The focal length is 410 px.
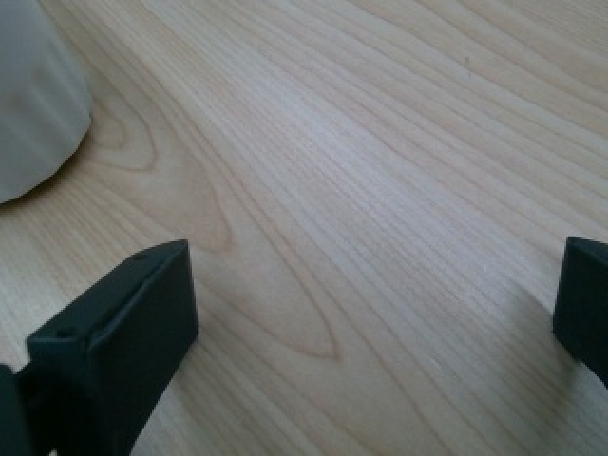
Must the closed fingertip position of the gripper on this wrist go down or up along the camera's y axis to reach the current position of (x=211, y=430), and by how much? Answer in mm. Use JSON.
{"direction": "down", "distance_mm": 37}

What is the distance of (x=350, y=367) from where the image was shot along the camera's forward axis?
0.10m

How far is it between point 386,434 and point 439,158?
0.263 ft

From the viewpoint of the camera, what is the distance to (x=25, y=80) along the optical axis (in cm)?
11.4

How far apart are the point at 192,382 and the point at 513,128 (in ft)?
0.39

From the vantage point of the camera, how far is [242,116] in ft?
0.47

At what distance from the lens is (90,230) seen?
0.12 meters

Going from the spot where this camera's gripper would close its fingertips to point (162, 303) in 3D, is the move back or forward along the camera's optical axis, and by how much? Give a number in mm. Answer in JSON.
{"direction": "back", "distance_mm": 34}

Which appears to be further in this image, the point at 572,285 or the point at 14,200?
the point at 14,200

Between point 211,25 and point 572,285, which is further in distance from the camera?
point 211,25

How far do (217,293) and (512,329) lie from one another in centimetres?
7.5

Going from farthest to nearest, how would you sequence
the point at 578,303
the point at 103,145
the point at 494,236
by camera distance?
the point at 103,145
the point at 494,236
the point at 578,303

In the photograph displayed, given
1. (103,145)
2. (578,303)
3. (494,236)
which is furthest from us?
(103,145)

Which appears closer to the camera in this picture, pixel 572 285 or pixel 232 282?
pixel 572 285

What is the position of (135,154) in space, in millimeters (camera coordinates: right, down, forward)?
(-54, -24, 139)

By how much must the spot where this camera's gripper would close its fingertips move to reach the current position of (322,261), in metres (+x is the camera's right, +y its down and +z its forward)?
(-0.014, 0.003, 0.002)

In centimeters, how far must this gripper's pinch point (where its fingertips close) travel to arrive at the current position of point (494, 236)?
3.5

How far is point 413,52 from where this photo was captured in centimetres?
15.0

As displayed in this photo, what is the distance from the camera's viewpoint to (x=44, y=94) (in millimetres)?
121

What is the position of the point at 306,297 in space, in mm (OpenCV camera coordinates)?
(1, 18, 107)

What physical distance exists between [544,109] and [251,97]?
0.10 m

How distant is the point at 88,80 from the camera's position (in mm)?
158

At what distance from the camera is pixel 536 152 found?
122 mm

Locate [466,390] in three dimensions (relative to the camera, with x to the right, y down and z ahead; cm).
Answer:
(3.7, 3.7, 9.1)

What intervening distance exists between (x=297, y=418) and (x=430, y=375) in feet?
0.10

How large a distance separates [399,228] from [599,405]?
0.205 ft

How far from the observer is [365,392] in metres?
0.09
